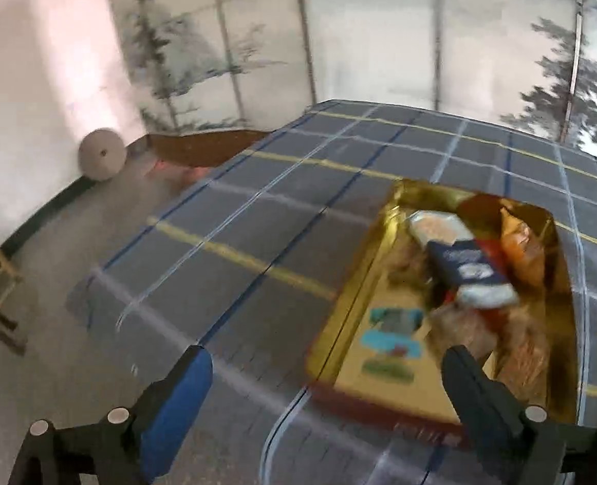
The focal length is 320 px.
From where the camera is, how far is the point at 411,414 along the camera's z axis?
14.2 centimetres

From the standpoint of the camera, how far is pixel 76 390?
867mm

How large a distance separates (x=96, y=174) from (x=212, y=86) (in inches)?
61.43

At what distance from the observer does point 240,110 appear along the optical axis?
60.71 inches

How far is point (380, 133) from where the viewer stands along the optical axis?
1.780ft

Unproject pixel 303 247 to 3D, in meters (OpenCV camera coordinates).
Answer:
(0.005, 0.005, 0.331)

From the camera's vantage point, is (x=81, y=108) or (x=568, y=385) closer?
(x=568, y=385)

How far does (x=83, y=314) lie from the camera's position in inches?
13.22

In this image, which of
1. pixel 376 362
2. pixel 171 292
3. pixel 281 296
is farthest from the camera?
pixel 171 292

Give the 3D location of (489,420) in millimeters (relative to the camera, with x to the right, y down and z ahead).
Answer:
(51, 48, 64)

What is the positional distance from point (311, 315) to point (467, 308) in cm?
12.8

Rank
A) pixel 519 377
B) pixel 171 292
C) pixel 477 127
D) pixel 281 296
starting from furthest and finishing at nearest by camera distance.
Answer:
1. pixel 477 127
2. pixel 171 292
3. pixel 281 296
4. pixel 519 377

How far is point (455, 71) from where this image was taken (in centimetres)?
89.0

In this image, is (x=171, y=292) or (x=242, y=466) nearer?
(x=242, y=466)

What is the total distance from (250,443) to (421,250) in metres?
0.21

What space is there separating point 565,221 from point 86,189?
123.02 inches

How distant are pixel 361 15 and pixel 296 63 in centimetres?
35.5

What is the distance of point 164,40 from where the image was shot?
1372 millimetres

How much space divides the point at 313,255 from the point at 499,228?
0.20m

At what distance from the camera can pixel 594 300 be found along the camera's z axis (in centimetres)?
20.5

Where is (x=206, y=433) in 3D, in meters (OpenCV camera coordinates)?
(-0.071, 0.139, 0.196)

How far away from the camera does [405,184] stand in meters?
0.31

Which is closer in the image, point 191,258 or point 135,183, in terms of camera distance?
point 191,258
